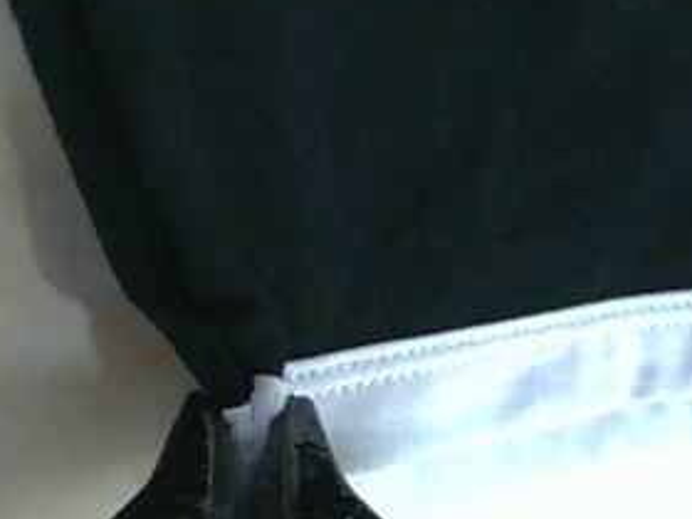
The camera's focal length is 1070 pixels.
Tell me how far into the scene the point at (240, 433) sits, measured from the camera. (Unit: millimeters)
125 mm

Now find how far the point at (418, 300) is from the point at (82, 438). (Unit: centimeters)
5.3 cm

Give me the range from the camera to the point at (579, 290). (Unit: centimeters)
17.5 cm

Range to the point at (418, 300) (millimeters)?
162 mm

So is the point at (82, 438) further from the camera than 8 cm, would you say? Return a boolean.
True

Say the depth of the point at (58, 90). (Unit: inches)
5.4 in

